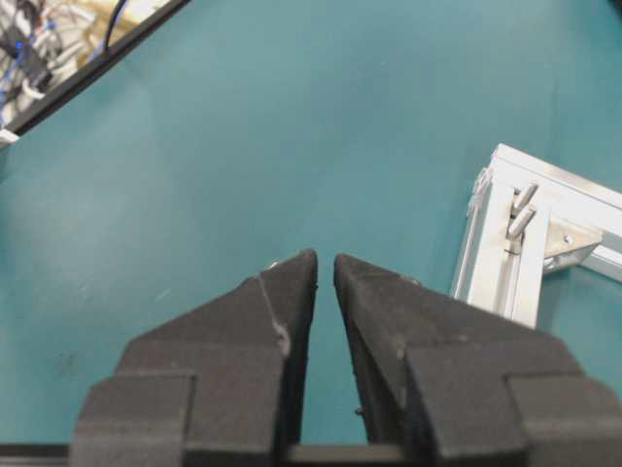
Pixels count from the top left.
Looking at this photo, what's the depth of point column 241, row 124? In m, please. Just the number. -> 0.322
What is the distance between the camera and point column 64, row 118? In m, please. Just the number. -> 0.300
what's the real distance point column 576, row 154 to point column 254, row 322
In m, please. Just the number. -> 0.322
